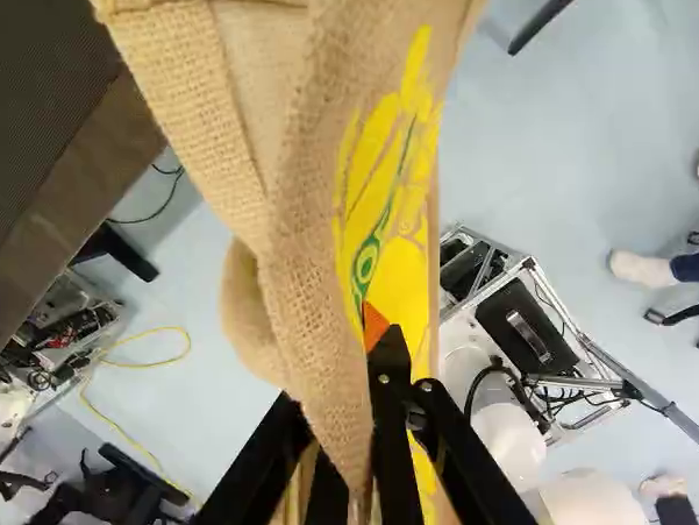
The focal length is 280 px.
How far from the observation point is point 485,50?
0.96m

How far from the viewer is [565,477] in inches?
13.14

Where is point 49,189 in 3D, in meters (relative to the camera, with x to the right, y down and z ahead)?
(-0.555, -0.136, 0.528)

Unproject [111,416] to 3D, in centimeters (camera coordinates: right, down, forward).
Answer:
(-133.7, 86.3, 157.6)

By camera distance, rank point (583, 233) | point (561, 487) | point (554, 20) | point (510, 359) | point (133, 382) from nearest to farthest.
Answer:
point (561, 487) < point (510, 359) < point (554, 20) < point (583, 233) < point (133, 382)

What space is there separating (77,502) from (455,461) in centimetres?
279.3

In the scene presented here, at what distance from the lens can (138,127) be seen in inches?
19.18

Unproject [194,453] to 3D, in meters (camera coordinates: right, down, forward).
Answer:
(-0.897, 1.110, 1.619)

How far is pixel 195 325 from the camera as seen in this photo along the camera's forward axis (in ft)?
4.47

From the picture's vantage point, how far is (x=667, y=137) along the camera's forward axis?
0.98 m

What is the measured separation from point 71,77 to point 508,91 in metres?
1.21

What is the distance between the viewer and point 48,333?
1.01 metres

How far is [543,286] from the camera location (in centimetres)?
63.6

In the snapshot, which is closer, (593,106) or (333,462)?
(333,462)

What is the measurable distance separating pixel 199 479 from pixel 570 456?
7.100 feet

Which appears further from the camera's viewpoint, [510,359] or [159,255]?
[159,255]

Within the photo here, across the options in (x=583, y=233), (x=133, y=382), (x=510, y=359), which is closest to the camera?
(x=510, y=359)

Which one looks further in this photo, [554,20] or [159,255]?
[159,255]

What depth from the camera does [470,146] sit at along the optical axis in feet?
3.46

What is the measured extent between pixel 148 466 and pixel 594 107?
2.88 m

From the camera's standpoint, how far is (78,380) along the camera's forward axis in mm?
1386

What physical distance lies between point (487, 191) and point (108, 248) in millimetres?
1568

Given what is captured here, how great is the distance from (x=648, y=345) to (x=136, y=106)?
204.7 cm
